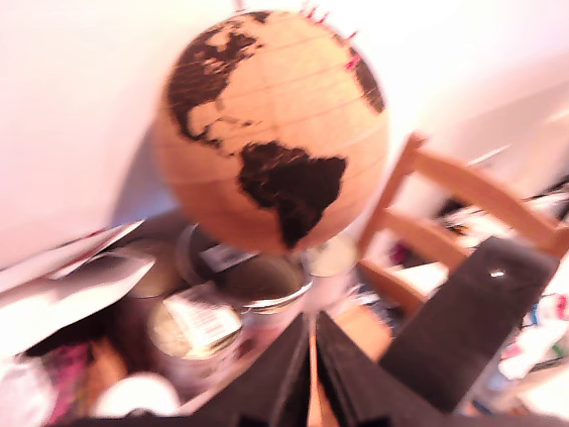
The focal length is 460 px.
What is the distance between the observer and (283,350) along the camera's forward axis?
104 millimetres

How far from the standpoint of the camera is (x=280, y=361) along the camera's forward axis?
99mm

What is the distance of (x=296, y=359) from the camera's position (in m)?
0.100

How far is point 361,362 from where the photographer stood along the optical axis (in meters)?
0.097

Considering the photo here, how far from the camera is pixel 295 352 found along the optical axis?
10.3 cm

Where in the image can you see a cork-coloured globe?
(269, 130)
